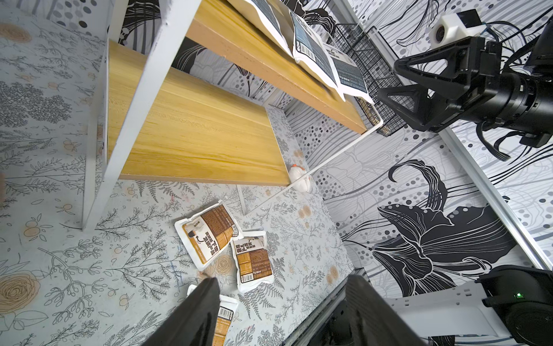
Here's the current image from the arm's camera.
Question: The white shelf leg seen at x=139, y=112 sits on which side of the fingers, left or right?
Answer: Left.

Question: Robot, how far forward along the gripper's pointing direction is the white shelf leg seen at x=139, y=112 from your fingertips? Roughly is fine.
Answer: About 8 cm, forward only.

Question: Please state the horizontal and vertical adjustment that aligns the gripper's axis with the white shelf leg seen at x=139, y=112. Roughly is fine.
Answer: It's 10 cm to the left and 6 cm up in the gripper's frame.

